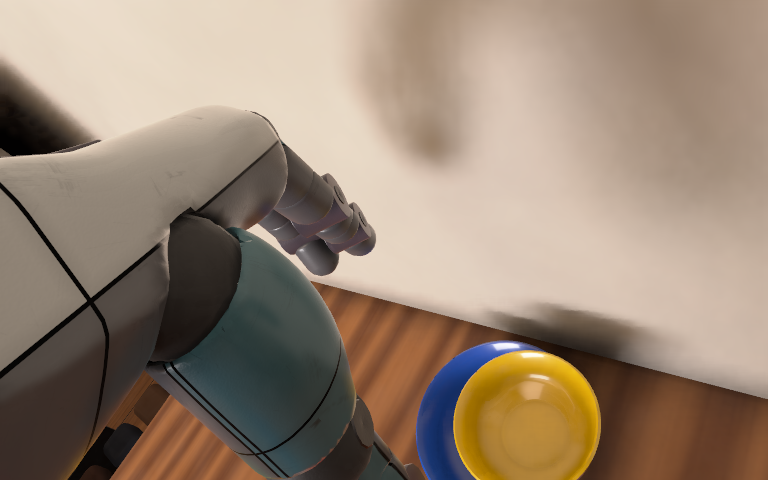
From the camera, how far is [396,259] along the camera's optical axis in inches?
18.09

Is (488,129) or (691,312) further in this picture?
(691,312)

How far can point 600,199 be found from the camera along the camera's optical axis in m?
0.253

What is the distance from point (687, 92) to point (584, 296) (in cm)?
18.9

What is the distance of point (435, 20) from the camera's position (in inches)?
8.36

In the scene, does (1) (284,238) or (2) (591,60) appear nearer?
(2) (591,60)

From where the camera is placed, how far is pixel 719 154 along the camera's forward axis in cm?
19.7

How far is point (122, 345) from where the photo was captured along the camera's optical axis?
76 millimetres

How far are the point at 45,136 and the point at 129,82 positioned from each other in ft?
1.491

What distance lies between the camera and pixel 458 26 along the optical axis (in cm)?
20.9

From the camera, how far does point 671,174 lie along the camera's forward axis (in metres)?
0.217

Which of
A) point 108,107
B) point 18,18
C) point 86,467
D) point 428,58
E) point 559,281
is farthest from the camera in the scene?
point 86,467

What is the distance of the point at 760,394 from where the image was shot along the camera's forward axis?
33.3cm

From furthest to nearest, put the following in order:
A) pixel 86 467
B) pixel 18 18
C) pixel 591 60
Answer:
pixel 86 467 → pixel 18 18 → pixel 591 60

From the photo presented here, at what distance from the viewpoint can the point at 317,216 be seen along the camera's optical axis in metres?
0.196

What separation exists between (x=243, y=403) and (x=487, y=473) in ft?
0.919

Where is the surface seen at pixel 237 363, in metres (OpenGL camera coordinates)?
(-0.029, -0.024, -0.095)

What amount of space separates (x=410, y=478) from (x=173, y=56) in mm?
334

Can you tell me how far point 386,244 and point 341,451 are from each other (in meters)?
0.329

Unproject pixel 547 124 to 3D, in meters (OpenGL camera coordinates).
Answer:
(0.078, 0.055, -0.229)

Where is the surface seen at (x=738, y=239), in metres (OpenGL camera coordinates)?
(0.168, 0.000, -0.229)

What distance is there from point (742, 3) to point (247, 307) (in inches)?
6.77

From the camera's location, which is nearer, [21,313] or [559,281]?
[21,313]
